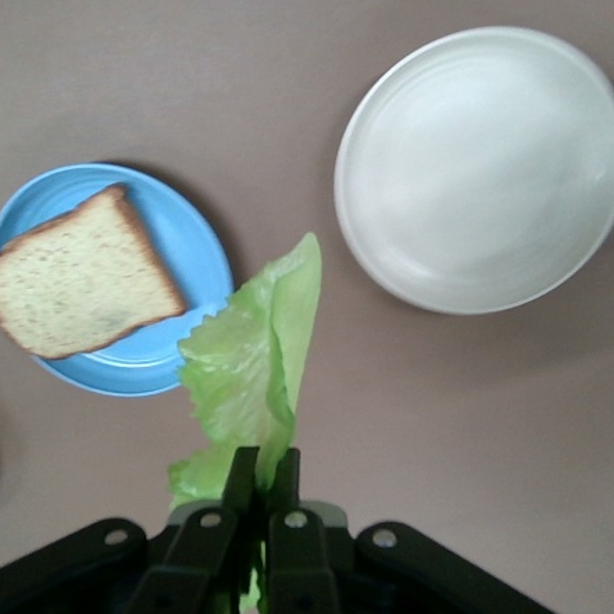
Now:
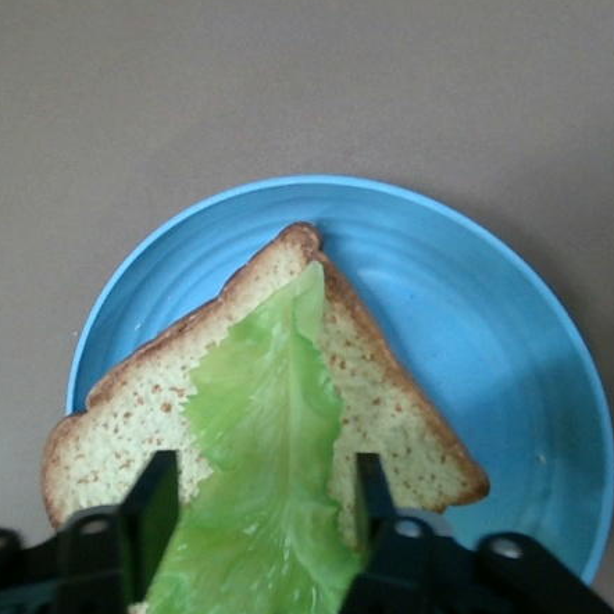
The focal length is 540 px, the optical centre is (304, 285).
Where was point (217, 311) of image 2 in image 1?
[70, 219]
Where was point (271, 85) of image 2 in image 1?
[109, 103]
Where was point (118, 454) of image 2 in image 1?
[17, 277]
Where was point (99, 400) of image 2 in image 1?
[8, 251]
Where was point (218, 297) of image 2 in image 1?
[71, 212]
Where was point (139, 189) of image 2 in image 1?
[32, 139]
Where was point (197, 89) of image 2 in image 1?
[69, 93]
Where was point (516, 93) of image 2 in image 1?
[225, 141]
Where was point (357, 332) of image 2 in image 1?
[135, 239]
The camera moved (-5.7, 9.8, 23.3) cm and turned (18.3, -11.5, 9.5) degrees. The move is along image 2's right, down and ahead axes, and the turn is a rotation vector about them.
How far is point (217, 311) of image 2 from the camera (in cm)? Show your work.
Match in image 1: (70, 219)
Lens distortion: small
Without the rotation = (70, 219) rotated by (-18.3, 11.5, -9.5) degrees = (193, 421)
Shift in y = 421 - 311 = 110 px
Pixels from centre = 421 - 285 = 136 px
Depth = (focal length · move down - pixels from centre · move ahead) / shift = (540 · 9.8 - 136 · 23.3) / 110 = (5292 - 3168.8) / 110 = 2123.2 / 110 = 19.3 cm
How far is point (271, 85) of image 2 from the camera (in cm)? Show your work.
Match in image 1: (109, 103)
Lens distortion: small
Without the rotation = (109, 103) rotated by (-18.3, 11.5, -9.5) degrees = (220, 309)
Shift in y = 309 - 85 = 224 px
Pixels from centre = 309 - 285 = 24 px
Depth = (focal length · move down - pixels from centre · move ahead) / shift = (540 · 9.8 - 24 · 23.3) / 224 = (5292 - 559.2) / 224 = 4732.8 / 224 = 21.1 cm
